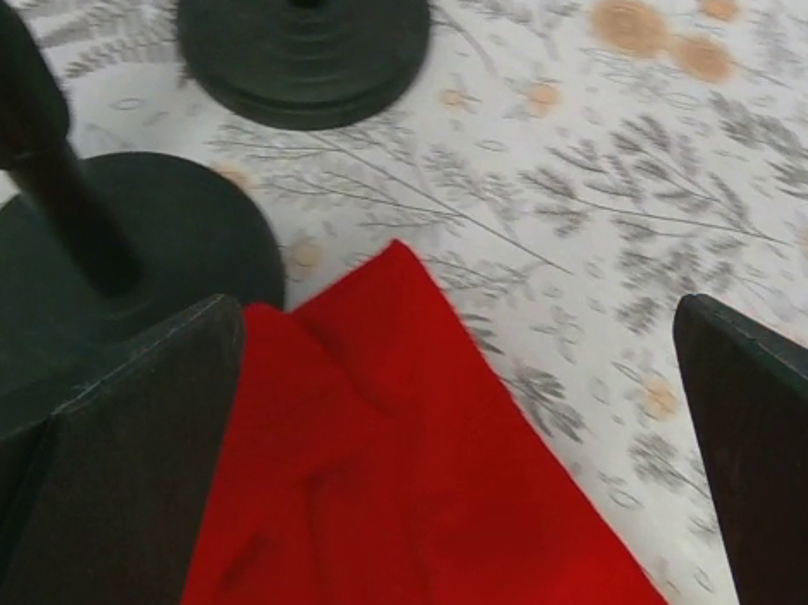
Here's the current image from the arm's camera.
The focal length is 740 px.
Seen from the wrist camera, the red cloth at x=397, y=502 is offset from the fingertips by 2.2 cm left.
